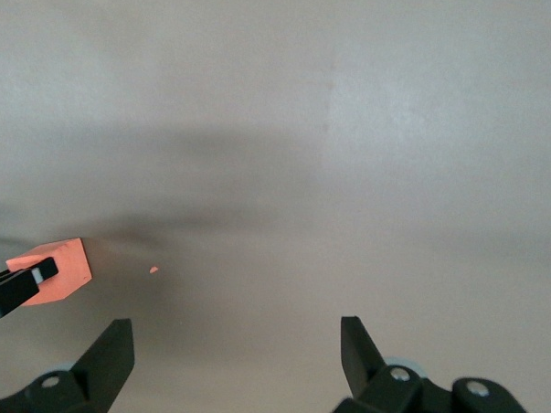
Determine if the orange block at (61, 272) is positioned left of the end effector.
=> yep
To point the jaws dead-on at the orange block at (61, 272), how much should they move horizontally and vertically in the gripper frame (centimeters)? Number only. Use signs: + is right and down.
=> (-22.5, 6.2)
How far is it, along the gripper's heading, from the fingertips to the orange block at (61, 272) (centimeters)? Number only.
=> 25.2
